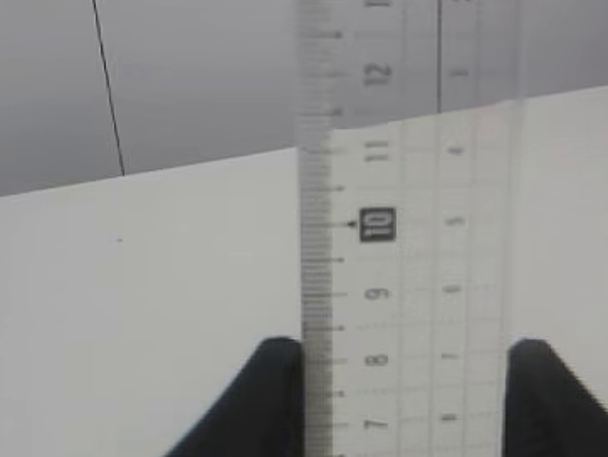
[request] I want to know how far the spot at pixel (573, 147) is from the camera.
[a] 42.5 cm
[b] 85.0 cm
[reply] [b] 85.0 cm
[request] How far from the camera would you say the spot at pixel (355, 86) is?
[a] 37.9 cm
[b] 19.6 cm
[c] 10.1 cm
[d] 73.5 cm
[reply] [c] 10.1 cm
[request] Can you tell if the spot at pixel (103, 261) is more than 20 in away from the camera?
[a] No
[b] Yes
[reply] [b] Yes
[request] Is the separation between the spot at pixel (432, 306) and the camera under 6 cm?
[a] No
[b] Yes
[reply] [a] No
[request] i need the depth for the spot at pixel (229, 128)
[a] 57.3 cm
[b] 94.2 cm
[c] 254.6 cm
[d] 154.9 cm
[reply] [b] 94.2 cm
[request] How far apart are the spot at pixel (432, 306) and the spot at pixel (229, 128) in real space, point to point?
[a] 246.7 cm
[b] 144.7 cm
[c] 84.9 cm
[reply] [c] 84.9 cm
